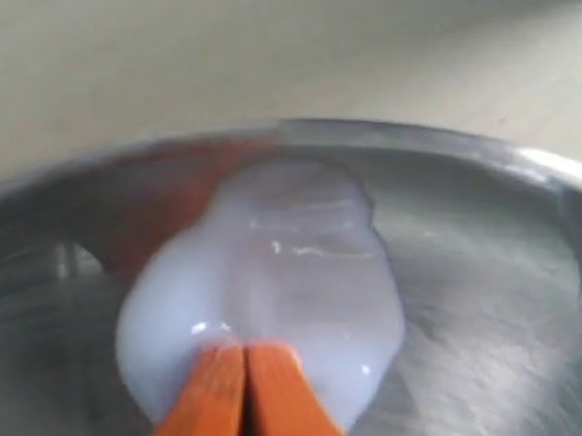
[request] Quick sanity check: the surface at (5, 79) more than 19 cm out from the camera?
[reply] no
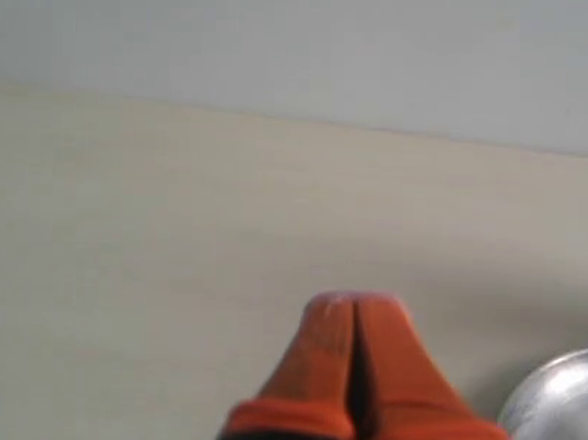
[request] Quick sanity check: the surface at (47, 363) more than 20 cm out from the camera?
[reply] yes
